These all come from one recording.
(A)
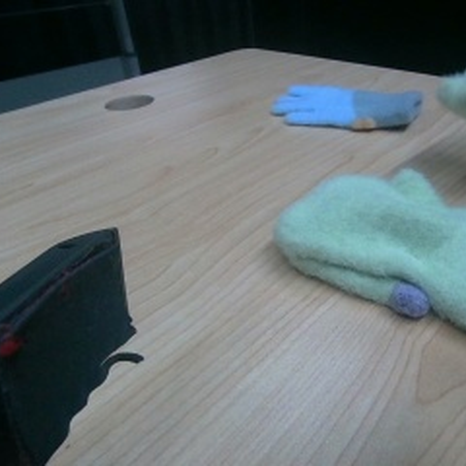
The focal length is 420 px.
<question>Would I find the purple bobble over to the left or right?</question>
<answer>Right</answer>
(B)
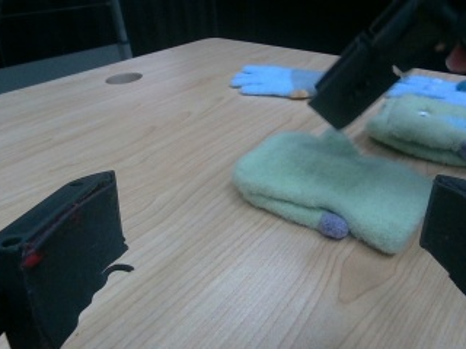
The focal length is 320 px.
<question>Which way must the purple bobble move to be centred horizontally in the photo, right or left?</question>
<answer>Left</answer>
